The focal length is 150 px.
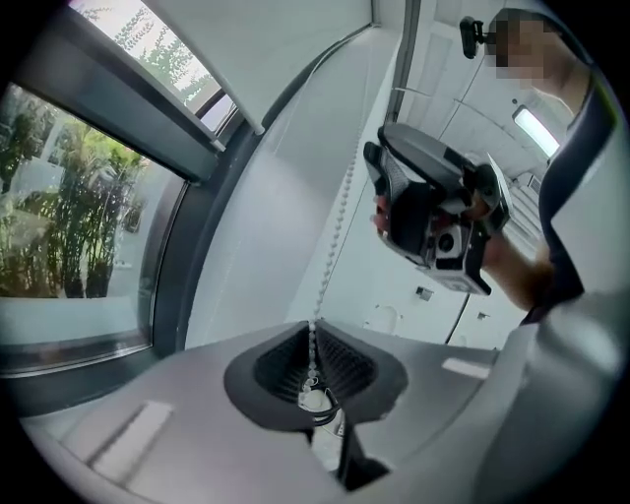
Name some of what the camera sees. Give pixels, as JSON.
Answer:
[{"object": "bead chain", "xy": [340, 221]}]

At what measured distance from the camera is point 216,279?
0.943ft

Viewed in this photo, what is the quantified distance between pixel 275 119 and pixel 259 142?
82 mm

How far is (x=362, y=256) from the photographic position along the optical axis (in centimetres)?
159.4

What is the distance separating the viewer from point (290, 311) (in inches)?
9.83

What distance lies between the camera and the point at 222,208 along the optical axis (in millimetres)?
295

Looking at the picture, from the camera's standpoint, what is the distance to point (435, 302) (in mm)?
1411

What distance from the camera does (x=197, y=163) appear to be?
0.785 feet

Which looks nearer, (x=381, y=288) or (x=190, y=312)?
(x=190, y=312)

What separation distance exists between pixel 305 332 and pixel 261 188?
28.3 centimetres

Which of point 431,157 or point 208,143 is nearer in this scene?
point 431,157

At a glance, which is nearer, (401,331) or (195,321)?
(195,321)

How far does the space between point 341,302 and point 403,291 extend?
0.720m

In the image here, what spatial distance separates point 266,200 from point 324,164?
0.133m

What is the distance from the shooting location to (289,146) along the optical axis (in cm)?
28.7

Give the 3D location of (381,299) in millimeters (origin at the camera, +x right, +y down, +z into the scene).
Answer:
(776, 566, 1507)

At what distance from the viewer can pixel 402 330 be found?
56.76 inches

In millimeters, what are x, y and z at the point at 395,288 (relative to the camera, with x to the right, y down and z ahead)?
(937, 450, 1501)
